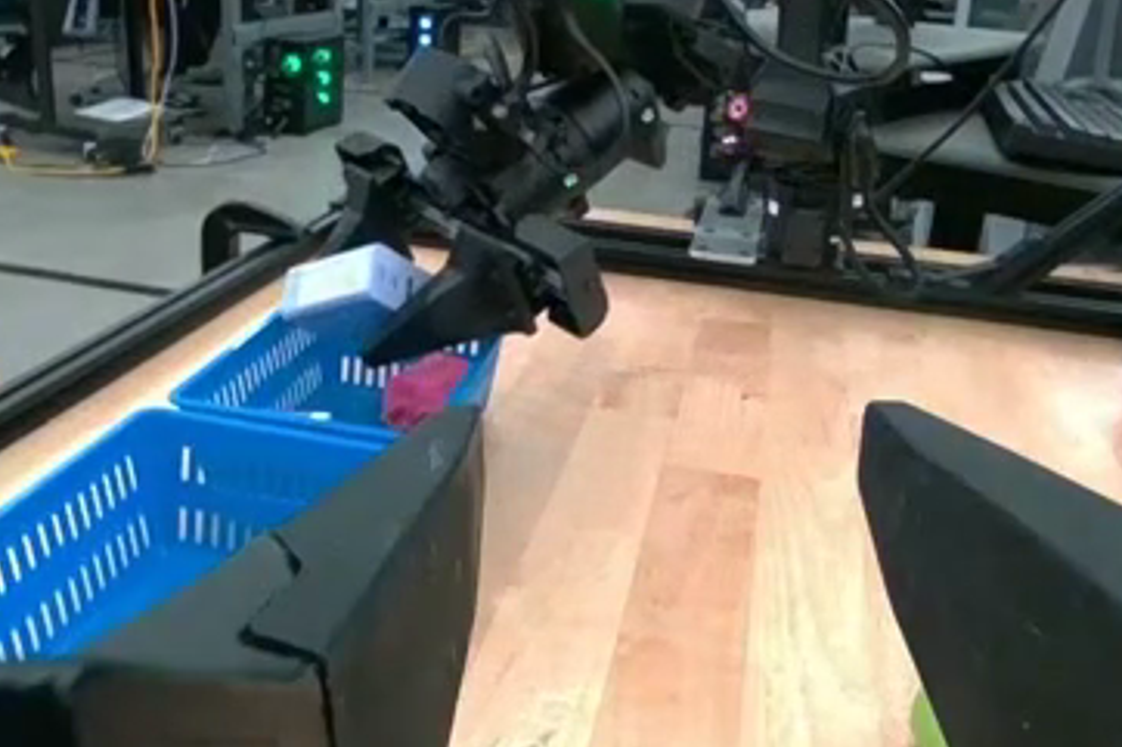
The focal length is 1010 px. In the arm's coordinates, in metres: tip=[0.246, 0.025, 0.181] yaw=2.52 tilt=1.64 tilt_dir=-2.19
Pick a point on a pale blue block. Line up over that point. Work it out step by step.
Pale blue block: at (351, 277)
Going straight down, the gripper lands: below the image
Error right in the image: about -0.109 m
Error up in the image: about 0.349 m
Image right, in the arm's axes = (cos(yaw), sin(yaw)) = (cos(2.52), sin(2.52)) = (-0.813, 0.582)
Image up, in the arm's axes = (-sin(yaw), cos(yaw)) = (-0.582, -0.813)
Move = error right * image right + error up * image up = -0.109 * (-0.813, 0.582) + 0.349 * (-0.582, -0.813) = (-0.115, -0.347) m
New position = tip + move = (0.246, 0.025) + (-0.115, -0.347) = (0.131, -0.322) m
Distance to move = sqrt((-0.115)^2 + (-0.347)^2) = 0.366 m
Lined up before the move (within 0.02 m)? 0.366 >= 0.02, so no
